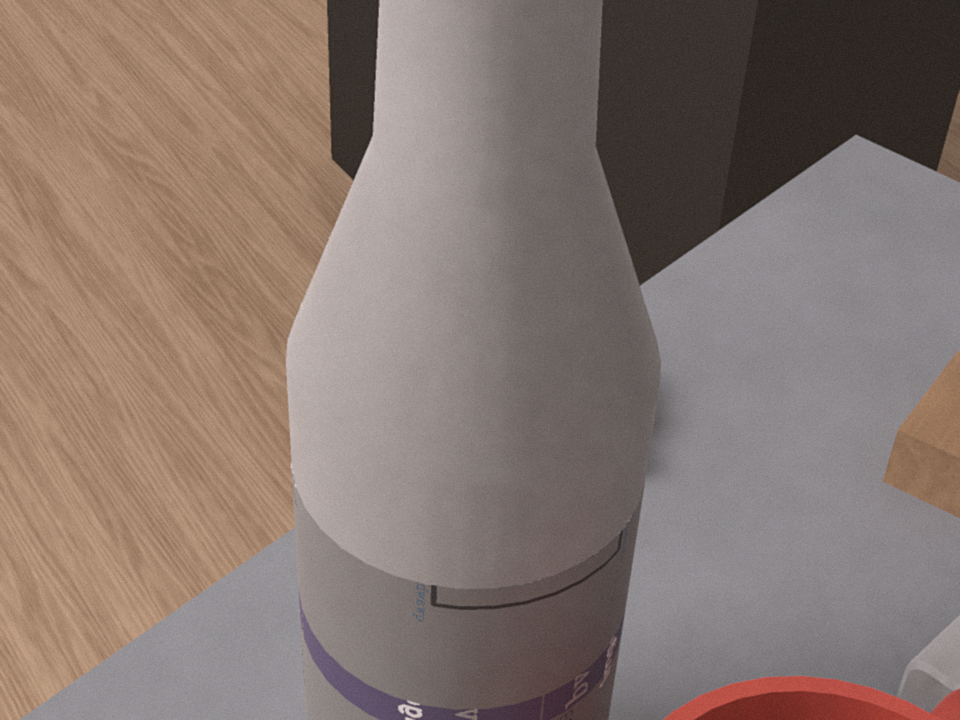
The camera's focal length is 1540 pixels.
how far away is the spot at pixel (542, 37) from the camera in this shot
Options: 20 cm | 9 cm | 42 cm | 4 cm
=> 20 cm
For this image, determine the depth of the spot at pixel (195, 490).
Options: 153 cm | 91 cm
=> 153 cm
I'm wondering how far the spot at pixel (319, 346) is from the spot at pixel (545, 384).
Options: 4 cm | 2 cm | 1 cm
=> 4 cm
What depth would a depth sensor at the camera report for the spot at pixel (545, 384)?
Options: 47 cm | 22 cm
=> 22 cm
What is the direct line distance between the spot at pixel (609, 164) and the spot at pixel (237, 69)?
Options: 124 cm | 87 cm | 175 cm
=> 87 cm
What's the range from the camera to the spot at pixel (319, 346)?
Options: 2 cm | 23 cm | 11 cm | 5 cm
=> 23 cm
The spot at pixel (542, 37) is how far from the spot at pixel (9, 270)?
Options: 169 cm | 362 cm
=> 169 cm
